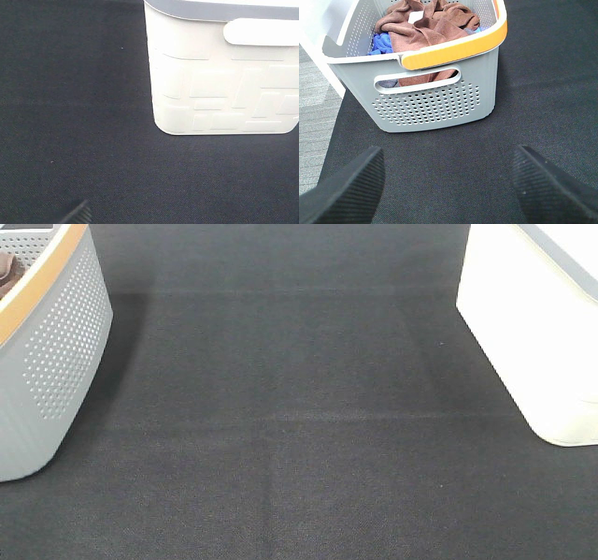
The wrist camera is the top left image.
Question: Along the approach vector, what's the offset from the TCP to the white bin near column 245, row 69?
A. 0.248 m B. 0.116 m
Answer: A

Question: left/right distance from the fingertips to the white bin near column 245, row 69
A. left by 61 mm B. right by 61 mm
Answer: B

